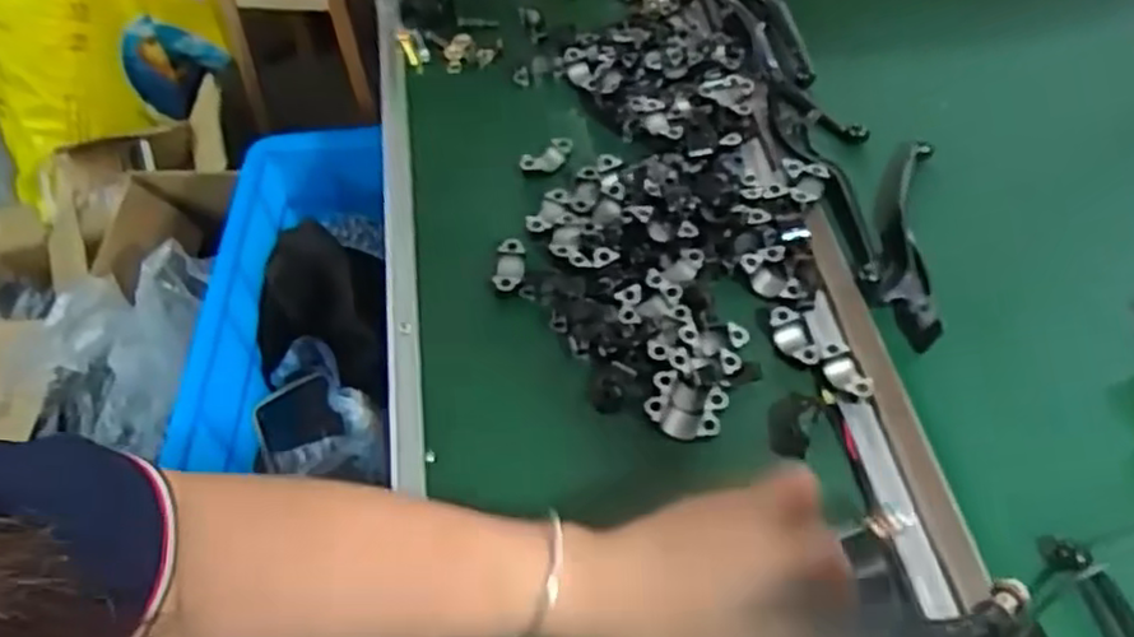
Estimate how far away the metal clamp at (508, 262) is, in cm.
57.2
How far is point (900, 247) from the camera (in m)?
0.567
